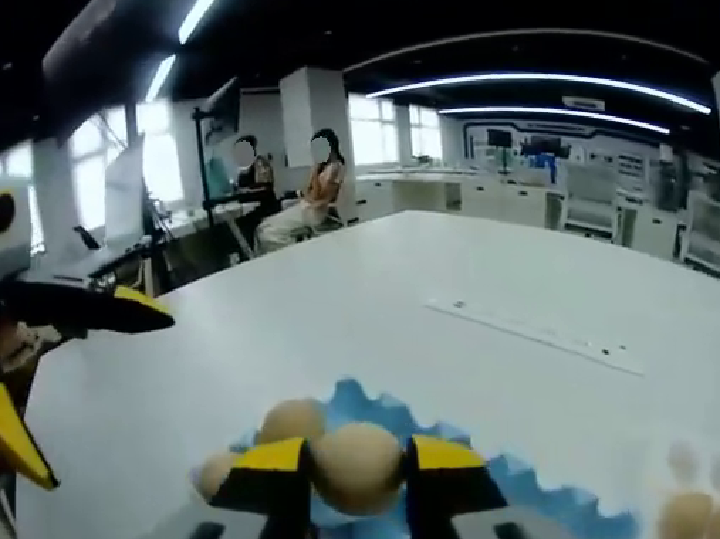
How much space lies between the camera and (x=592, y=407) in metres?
0.18

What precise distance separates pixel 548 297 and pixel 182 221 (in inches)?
89.37

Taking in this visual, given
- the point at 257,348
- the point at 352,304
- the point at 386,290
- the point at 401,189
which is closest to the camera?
the point at 257,348

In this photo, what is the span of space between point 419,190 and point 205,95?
3.70 meters

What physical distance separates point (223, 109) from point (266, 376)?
5.708 feet

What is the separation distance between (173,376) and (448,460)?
31.9 cm

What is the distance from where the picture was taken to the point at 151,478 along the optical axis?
0.487ft

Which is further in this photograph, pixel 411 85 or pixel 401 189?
pixel 411 85

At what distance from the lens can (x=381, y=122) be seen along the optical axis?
569.4 centimetres

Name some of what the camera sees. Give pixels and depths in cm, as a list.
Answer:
- egg (358, 468): 9.2 cm

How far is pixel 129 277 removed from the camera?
1.73 metres

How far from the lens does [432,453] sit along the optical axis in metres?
0.09

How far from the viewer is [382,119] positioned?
5703 mm

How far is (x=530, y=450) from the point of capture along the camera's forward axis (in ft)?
0.53

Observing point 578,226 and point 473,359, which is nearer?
point 473,359

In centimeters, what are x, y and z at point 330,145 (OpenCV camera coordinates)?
(-22.0, -93.8, 209.9)

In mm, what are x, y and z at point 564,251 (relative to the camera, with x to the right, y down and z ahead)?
(466, -53, 568)

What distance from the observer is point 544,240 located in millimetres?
655
